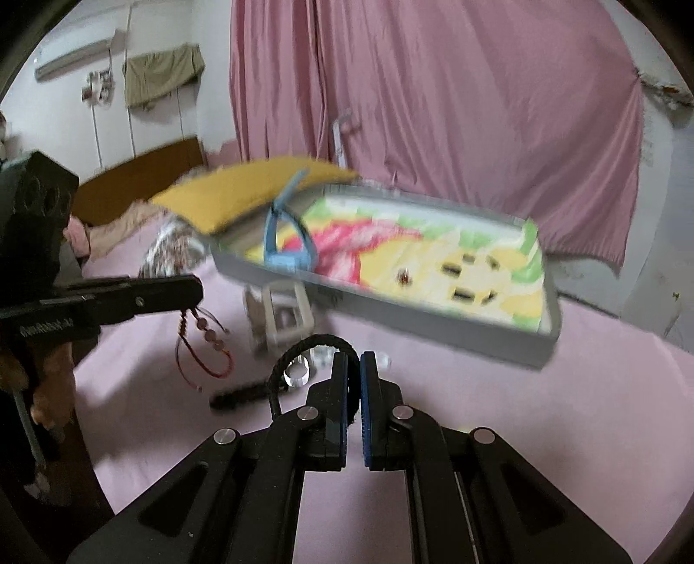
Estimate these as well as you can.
Need the closer of pixel 398,286 and pixel 389,200 to the camera. Reply in plain English.
Answer: Of pixel 398,286 and pixel 389,200, nearest the camera position is pixel 398,286.
Need the closer of pixel 504,213 and pixel 525,368 to the camera. Reply in plain English.
Answer: Of pixel 504,213 and pixel 525,368, nearest the camera position is pixel 525,368.
Need the closer of pixel 429,293 and pixel 456,388 to the camera. Reply in plain English.
Answer: Of pixel 429,293 and pixel 456,388, nearest the camera position is pixel 456,388.
Where along the depth axis is pixel 177,371, counting from the camera in inches? Roughly is fine. Reply in plain English.
Answer: From the lens, pixel 177,371 is about 7 inches away.
What's the straight distance from pixel 429,293 over to pixel 389,200 in inches? Roughly is fine. Reply in plain English.
Answer: The real-world distance between pixel 429,293 and pixel 389,200 is approximately 9 inches.
Now find how far pixel 177,371 is from pixel 525,368. (in inches) Roughly is fine. Reply in plain English.
Answer: The distance from pixel 525,368 to pixel 177,371 is 11 inches.
